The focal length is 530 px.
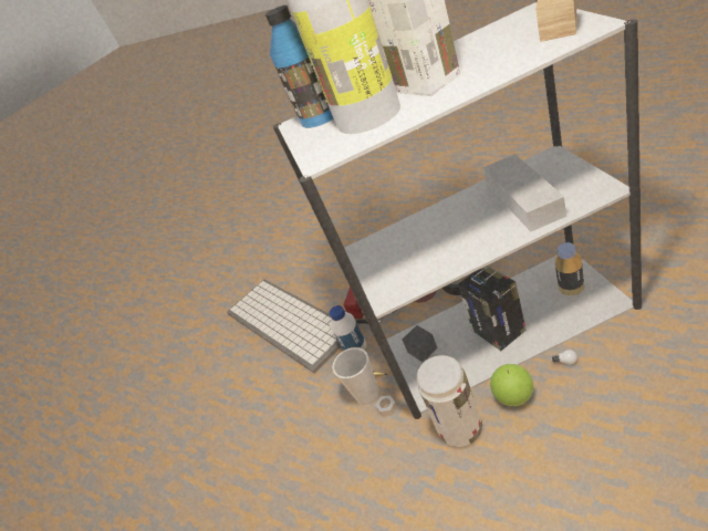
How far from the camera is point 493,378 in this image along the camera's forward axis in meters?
0.875

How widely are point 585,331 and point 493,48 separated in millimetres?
517

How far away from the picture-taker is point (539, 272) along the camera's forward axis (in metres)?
1.084

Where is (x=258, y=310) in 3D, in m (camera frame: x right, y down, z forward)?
(-0.232, 0.109, 1.293)

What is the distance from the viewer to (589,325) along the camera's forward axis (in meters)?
0.948

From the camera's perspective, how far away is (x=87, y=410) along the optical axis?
4.120ft

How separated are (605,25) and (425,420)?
2.144ft

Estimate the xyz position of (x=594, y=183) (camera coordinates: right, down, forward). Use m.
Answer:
(0.379, -0.130, 0.839)

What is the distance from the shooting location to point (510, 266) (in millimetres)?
1133

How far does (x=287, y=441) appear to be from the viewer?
99.3 cm

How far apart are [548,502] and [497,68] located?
60.2 centimetres

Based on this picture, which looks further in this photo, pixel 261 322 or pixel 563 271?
pixel 261 322

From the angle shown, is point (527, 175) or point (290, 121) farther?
point (527, 175)

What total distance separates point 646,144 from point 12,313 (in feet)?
6.375

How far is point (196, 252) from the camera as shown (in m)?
1.638

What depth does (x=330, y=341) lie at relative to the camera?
1.127 metres

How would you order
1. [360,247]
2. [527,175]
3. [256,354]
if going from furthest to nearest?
[256,354]
[360,247]
[527,175]
